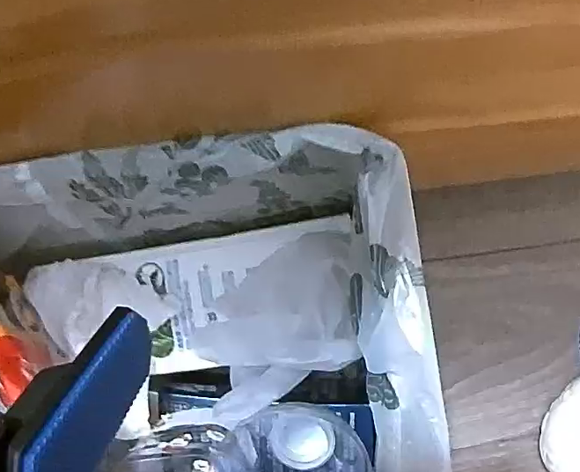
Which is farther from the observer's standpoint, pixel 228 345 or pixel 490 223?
pixel 490 223

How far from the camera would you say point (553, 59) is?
16.3 cm

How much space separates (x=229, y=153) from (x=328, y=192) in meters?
0.081

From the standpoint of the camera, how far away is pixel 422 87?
0.591 ft

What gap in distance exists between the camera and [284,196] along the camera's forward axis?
271mm

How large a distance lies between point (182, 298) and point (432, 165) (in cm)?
15.1

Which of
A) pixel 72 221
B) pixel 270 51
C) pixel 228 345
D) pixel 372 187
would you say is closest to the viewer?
pixel 270 51

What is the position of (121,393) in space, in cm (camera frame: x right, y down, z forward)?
(-3.5, 3.2, 10.3)

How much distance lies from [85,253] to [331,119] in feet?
0.592

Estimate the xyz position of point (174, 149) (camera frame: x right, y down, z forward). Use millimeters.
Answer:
(-45, -33, 206)

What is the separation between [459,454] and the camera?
0.353 m

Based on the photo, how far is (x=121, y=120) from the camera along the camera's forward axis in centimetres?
18.6

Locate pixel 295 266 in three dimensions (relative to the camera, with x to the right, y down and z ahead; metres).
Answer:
(0.003, 0.016, 0.292)

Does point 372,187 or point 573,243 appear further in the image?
point 573,243

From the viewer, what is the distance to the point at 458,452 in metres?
0.353

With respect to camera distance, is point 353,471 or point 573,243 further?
point 573,243

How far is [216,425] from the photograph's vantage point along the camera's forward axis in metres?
0.267

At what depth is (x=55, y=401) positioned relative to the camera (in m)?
0.083

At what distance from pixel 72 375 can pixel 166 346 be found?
8.08 inches

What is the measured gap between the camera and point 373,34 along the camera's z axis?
14.5 cm

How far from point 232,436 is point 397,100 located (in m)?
0.185

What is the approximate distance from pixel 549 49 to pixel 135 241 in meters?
0.240

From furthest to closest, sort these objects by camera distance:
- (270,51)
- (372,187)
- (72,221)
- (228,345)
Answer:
(228,345) > (72,221) > (372,187) > (270,51)
